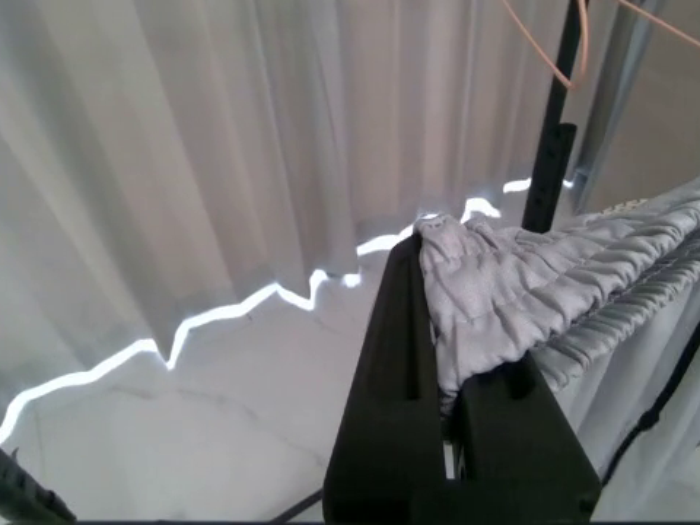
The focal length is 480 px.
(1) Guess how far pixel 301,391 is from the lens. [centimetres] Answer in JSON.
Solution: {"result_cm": 120.6}
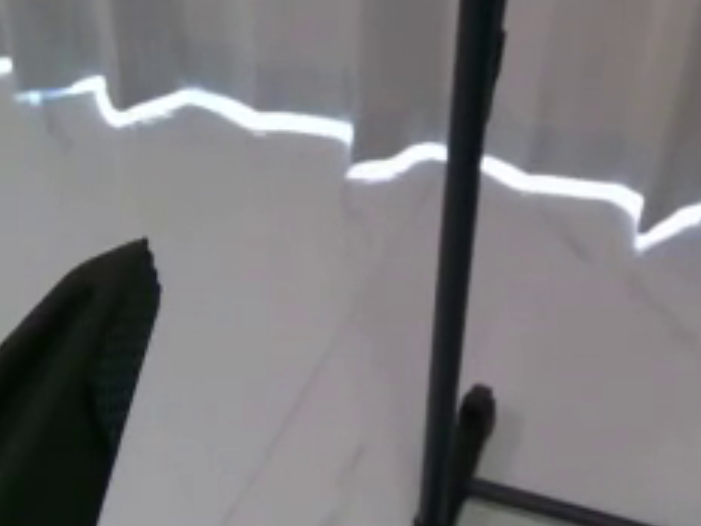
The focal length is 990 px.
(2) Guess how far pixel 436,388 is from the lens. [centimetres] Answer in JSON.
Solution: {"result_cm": 75.6}
